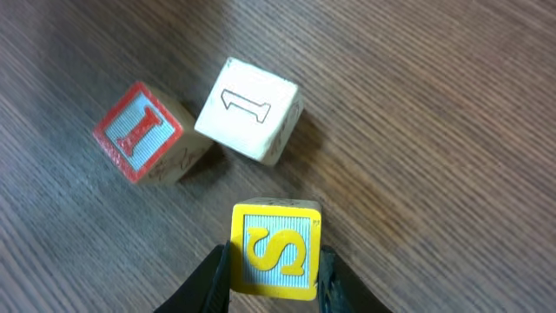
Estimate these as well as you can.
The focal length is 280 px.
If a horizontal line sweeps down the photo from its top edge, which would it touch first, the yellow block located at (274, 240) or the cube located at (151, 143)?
the cube
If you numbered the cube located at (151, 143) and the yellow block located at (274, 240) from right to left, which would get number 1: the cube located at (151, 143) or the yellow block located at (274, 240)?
the yellow block
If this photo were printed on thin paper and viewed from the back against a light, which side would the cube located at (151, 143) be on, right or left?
right
